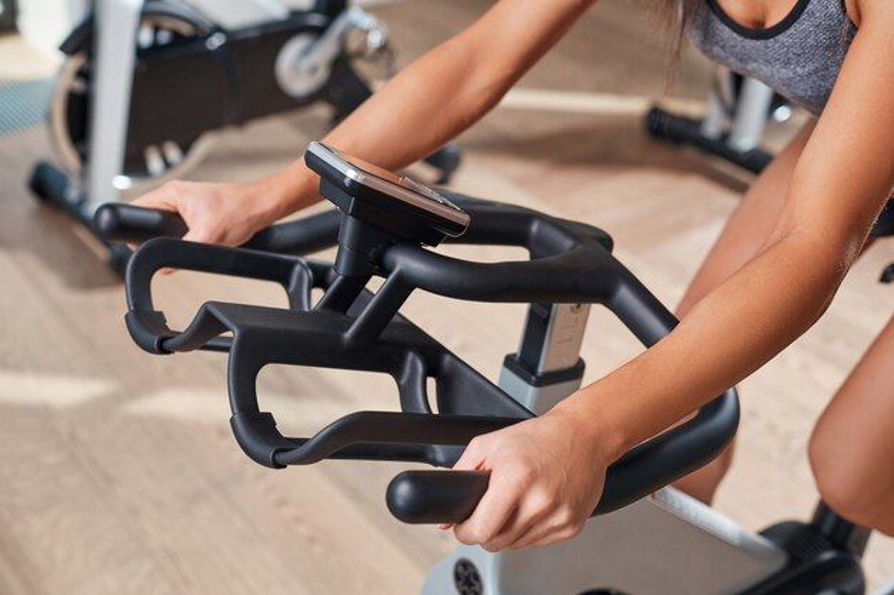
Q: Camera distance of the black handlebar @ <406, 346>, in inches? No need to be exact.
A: 56 inches
